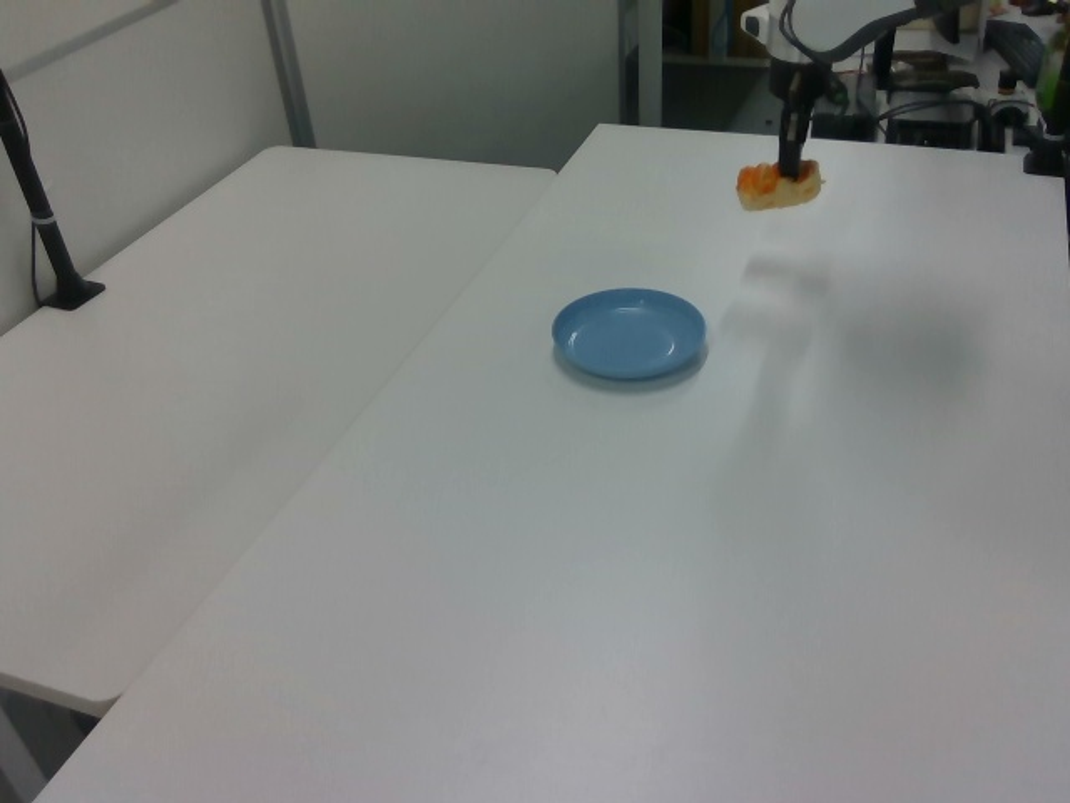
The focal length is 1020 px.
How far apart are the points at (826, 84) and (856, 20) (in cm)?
21.8
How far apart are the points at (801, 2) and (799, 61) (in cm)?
15.2
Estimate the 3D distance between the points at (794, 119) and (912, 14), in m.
0.273
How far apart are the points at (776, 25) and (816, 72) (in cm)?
7.8
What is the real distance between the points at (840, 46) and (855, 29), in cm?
2.5
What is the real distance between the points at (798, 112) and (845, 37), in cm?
21.0
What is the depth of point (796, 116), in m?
1.282
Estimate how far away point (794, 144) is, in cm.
128.1
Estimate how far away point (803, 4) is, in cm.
107.4
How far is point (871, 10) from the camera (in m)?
1.037
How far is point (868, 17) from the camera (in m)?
1.043
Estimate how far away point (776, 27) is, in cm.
121.4
